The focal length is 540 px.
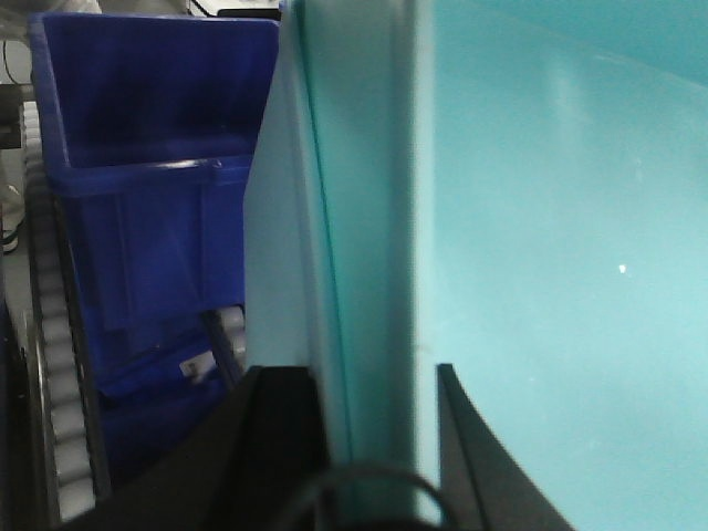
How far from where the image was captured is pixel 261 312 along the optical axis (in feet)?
0.75

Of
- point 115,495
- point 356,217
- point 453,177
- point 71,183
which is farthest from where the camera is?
point 71,183

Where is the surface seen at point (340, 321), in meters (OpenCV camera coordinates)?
(0.000, 0.017, 0.117)

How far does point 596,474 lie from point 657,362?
5.8 centimetres

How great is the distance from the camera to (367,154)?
4.62 inches

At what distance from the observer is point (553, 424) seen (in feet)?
0.67

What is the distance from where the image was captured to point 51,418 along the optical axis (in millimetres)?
427

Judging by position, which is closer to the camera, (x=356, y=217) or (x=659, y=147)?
(x=356, y=217)

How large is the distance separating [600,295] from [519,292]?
0.04 m

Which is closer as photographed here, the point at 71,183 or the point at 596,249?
the point at 596,249

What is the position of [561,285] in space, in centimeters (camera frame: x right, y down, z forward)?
(8.9, 1.8, 22.3)

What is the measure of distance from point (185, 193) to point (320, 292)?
0.36m

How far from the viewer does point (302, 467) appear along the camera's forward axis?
8.7cm

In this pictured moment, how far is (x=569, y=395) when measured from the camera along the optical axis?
8.28 inches

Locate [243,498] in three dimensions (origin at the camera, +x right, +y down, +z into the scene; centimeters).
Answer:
(-1.3, 3.5, 7.6)

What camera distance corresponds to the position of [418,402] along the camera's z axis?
101 mm

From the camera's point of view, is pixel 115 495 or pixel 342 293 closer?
pixel 115 495

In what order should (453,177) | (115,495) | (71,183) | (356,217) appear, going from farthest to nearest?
1. (71,183)
2. (453,177)
3. (356,217)
4. (115,495)

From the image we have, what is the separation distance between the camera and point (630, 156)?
0.798 ft

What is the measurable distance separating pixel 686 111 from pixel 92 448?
443mm

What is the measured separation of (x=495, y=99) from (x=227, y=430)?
0.608 feet

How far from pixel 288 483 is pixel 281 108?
123 mm

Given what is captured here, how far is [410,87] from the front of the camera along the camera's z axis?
0.332ft
